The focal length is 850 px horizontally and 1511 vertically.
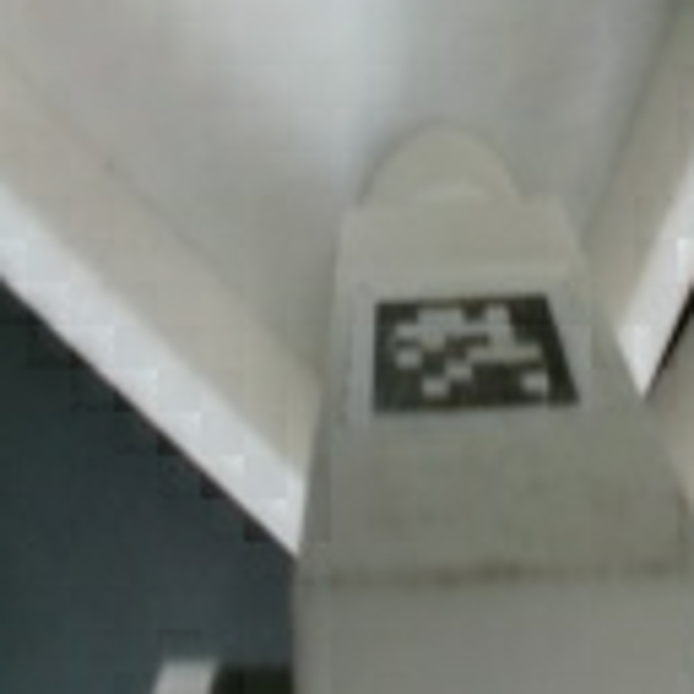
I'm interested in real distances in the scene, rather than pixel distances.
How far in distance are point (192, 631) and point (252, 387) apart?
0.141 ft

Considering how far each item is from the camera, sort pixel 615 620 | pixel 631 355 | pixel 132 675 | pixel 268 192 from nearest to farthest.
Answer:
pixel 615 620
pixel 631 355
pixel 268 192
pixel 132 675

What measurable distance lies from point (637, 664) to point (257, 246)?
9.5 cm

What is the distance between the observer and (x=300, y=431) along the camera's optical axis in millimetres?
134

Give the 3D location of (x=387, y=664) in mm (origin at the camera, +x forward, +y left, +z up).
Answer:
(62, -3, -13)

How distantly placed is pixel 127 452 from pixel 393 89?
0.197 ft

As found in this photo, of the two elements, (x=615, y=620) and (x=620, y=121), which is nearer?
(x=615, y=620)

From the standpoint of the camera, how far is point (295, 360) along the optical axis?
14.8 centimetres

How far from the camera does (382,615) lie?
62 mm

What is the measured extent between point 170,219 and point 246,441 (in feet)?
0.11

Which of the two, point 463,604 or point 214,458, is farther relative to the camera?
point 214,458

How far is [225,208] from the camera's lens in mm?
145

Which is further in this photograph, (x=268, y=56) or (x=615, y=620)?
(x=268, y=56)

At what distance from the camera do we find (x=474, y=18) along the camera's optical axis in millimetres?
137

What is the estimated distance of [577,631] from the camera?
0.200 feet

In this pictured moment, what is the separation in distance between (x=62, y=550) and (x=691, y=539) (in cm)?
12.5

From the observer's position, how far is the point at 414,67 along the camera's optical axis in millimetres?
139

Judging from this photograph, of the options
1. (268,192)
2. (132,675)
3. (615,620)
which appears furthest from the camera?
(132,675)

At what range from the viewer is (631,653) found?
0.200 feet

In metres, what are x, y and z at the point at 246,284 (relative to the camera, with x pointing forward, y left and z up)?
(0.147, 0.017, 0.006)

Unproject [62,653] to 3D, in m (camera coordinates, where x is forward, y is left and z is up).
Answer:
(0.165, 0.052, -0.031)

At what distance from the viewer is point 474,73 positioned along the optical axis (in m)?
0.14
